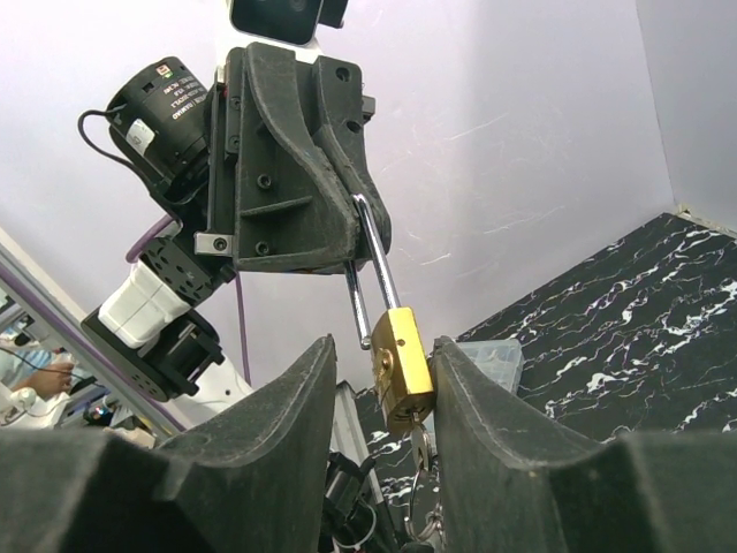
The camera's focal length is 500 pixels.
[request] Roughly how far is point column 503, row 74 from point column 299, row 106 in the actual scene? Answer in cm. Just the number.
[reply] 68.2
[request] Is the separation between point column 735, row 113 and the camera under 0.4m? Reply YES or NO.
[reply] NO
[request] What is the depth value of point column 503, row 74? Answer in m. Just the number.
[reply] 0.796
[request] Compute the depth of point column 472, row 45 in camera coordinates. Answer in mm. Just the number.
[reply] 768
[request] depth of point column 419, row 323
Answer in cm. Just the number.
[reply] 95.7
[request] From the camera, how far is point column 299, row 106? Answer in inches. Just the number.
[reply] 8.4
